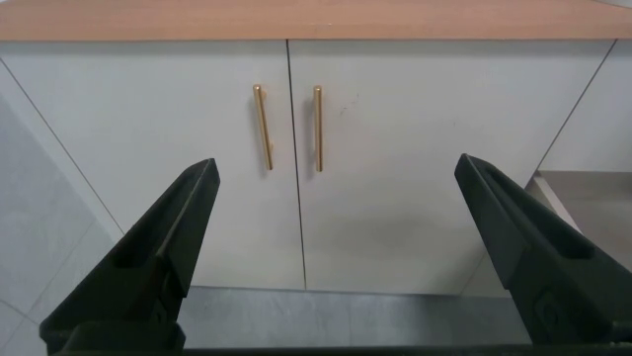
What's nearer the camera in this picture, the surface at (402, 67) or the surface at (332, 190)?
the surface at (402, 67)
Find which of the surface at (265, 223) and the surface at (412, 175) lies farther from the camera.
the surface at (265, 223)
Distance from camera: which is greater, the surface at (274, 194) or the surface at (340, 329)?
the surface at (340, 329)
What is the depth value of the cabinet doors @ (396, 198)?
approx. 0.563 m
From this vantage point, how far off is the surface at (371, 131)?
approx. 0.462 m
